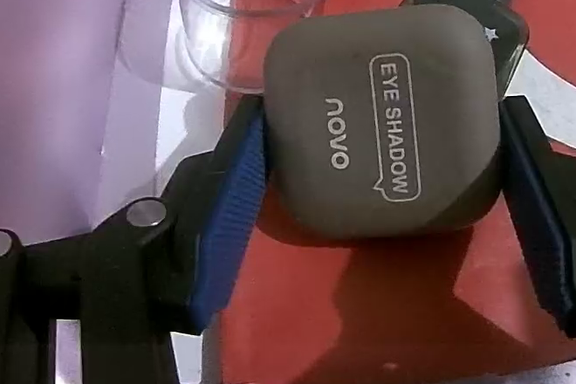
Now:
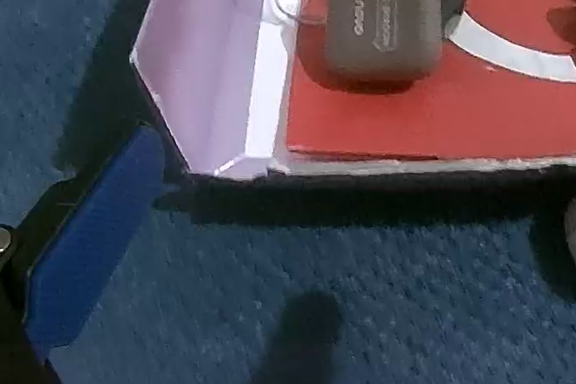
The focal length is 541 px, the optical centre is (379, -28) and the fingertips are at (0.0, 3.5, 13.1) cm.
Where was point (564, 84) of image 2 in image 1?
out of view
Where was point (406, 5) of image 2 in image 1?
[430, 96]
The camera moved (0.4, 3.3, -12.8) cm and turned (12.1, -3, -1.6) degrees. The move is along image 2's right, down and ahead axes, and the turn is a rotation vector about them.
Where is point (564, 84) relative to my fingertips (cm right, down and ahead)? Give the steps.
Match in image 1: out of view, so can't triangulate
Estimated depth ≈ 24.2 cm
Right of the camera ≈ 8.8 cm
Down from the camera ≈ 5.3 cm
Offset = (right, down, depth) - fingertips = (8.8, 5.3, 24.2) - (0.0, 3.5, 13.1) = (8.8, 1.8, 11.1) cm
Between the fingers? no
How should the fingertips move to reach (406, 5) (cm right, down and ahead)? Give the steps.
Match in image 1: (430, 96)
Lens distortion: small
Without the rotation = (430, 96) rotated by (-12.1, 3, 1.6) degrees = (458, 228)
Shift in y = 228 - 5 = 223 px
Pixels from centre = 228 - (-28) = 256 px
Depth = (focal length × move down - pixels from centre × move ahead) / shift = (541 × 3.3 - 256 × (-12.8)) / 223 = (1785.3 - (-3276.8)) / 223 = 5062.1 / 223 = 22.7 cm
Right of the camera = (x - centre x) × depth / focal length = (406 - 379) × 22.7 / 541 = 1.1 cm
Down from the camera = (y - centre y) × depth / focal length = (5 - (-28)) × 22.7 / 541 = 1.4 cm
Offset = (right, down, depth) - fingertips = (1.1, 1.4, 22.7) - (0.0, 3.5, 13.1) = (1.1, -2.1, 9.6) cm
Between the fingers? no
